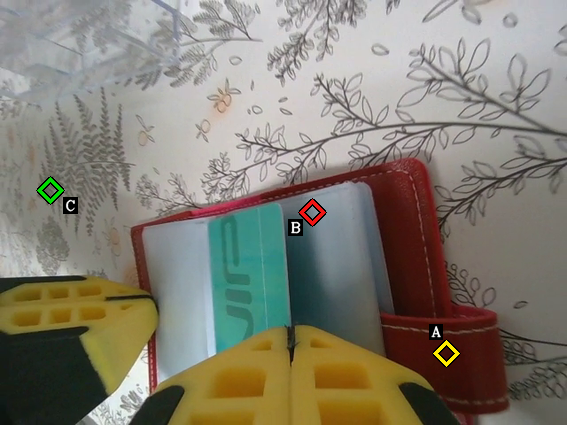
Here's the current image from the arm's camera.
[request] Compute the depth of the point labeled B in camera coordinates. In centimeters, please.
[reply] 10.5
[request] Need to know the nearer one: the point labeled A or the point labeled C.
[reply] point labeled A
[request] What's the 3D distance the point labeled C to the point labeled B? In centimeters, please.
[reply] 25.8
